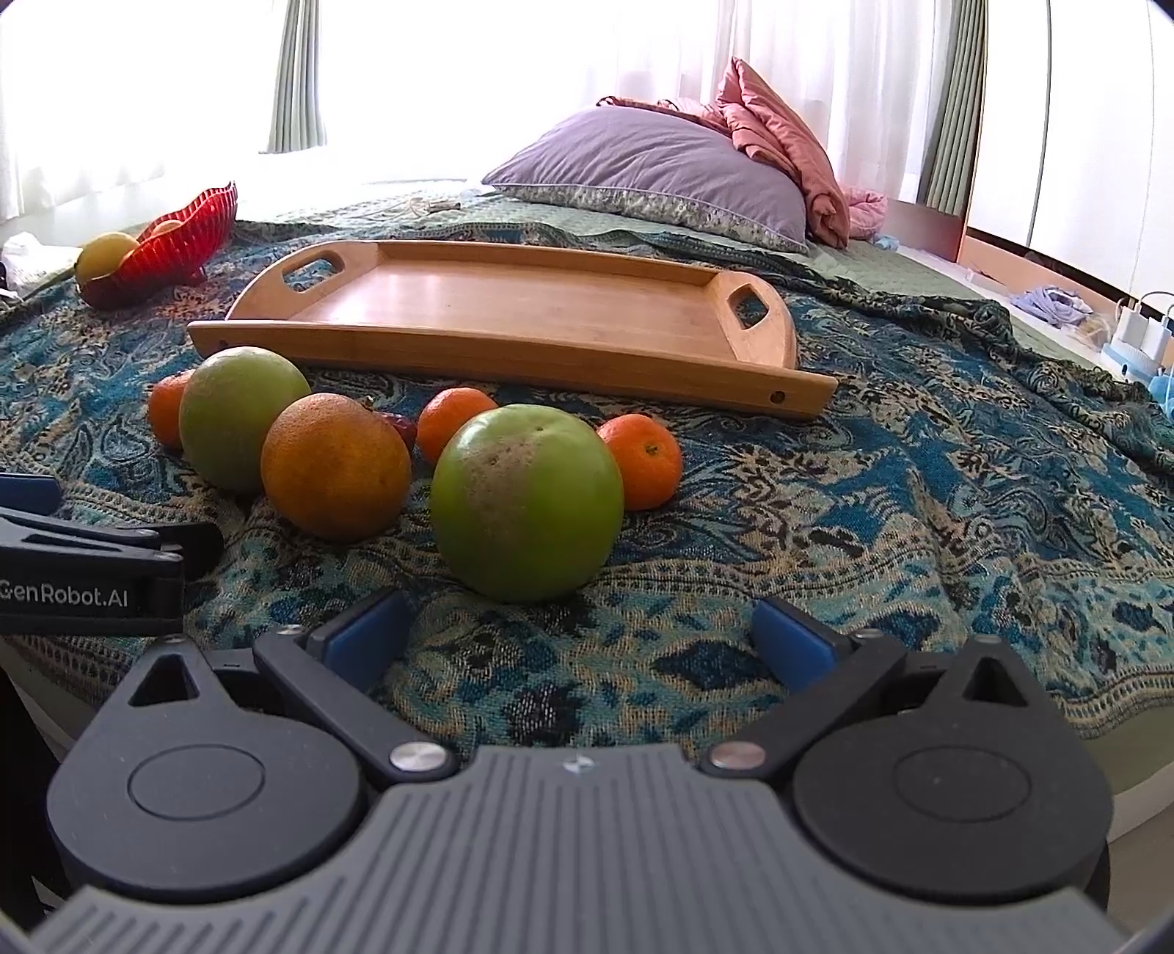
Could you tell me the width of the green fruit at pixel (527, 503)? 5.3 centimetres.
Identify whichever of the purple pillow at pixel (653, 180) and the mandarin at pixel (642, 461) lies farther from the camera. The purple pillow.
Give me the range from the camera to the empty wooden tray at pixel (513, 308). 36.2 centimetres.
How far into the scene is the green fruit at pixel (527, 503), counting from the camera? 13.6 centimetres.
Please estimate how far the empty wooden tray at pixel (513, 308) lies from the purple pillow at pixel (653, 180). 73.1 centimetres.
